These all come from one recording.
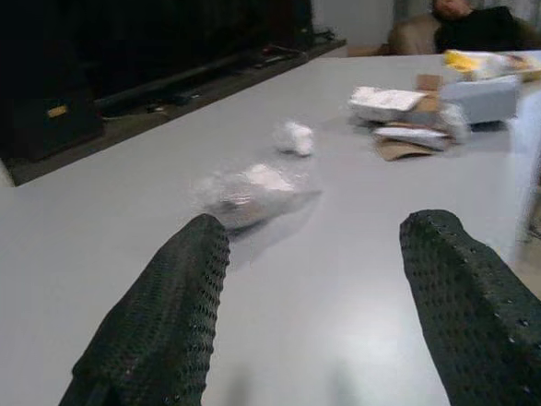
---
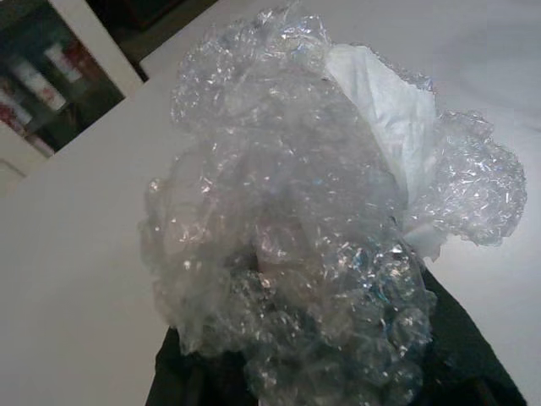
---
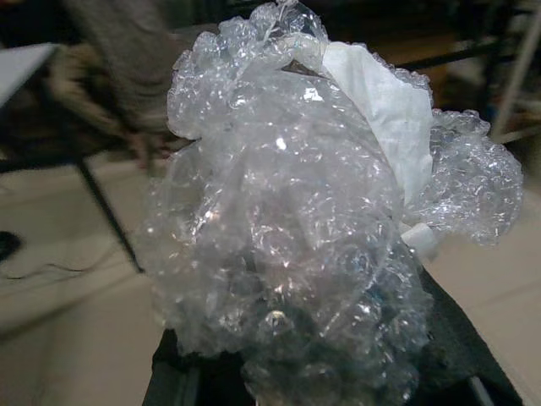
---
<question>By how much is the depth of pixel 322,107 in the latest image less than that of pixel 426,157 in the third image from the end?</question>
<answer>407 millimeters</answer>
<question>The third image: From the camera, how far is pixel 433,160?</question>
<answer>100 millimeters</answer>
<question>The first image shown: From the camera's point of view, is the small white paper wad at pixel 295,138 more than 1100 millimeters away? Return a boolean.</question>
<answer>false</answer>
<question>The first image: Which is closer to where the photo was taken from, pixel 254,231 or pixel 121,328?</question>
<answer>pixel 121,328</answer>
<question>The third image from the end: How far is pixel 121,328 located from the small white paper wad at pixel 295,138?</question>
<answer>500 millimeters</answer>
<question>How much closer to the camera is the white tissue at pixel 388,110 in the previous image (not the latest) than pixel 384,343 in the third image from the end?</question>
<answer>167 millimeters</answer>
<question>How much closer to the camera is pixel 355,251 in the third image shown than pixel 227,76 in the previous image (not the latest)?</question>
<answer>20 millimeters</answer>
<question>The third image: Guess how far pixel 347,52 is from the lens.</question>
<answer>89 millimeters</answer>
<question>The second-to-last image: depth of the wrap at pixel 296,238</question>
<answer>65 millimeters</answer>
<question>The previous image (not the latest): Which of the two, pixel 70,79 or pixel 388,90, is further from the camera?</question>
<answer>pixel 70,79</answer>
